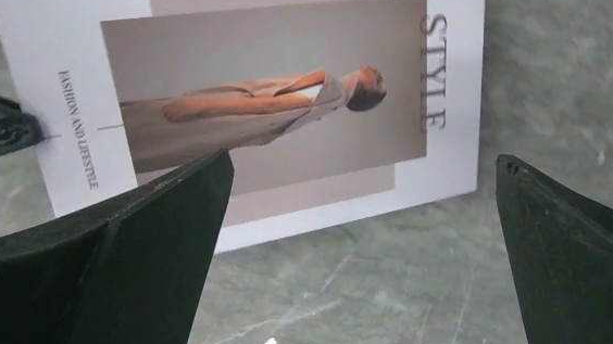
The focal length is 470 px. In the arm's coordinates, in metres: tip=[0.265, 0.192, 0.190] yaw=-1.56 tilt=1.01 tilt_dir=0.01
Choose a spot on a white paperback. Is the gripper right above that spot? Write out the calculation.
White paperback: pixel (283, 47)
Spot straight below the gripper: (366, 165)
Error right in the picture ~ -0.038 m
Error up in the picture ~ 0.054 m
Picture right, in the arm's axes = (cos(yaw), sin(yaw)) = (cos(-1.56), sin(-1.56)) = (0.011, -1.000)
Picture up, in the arm's axes = (-sin(yaw), cos(yaw)) = (1.000, 0.011)
Move = error right * picture right + error up * picture up = -0.038 * (0.011, -1.000) + 0.054 * (1.000, 0.011) = (0.054, 0.039) m
Target = tip + move = (0.265, 0.192) + (0.054, 0.039) = (0.319, 0.231) m
Distance to move = sqrt(0.054**2 + 0.039**2) = 0.067 m
Lined up (within 0.02 m)? 0.067 >= 0.02, so no
